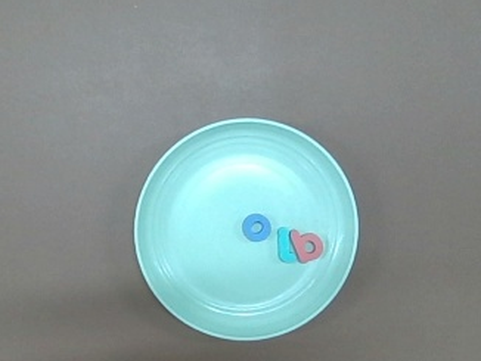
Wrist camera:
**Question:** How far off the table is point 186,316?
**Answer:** 2.3 cm

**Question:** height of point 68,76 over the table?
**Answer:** 0.0 cm

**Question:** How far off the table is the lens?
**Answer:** 52.6 cm

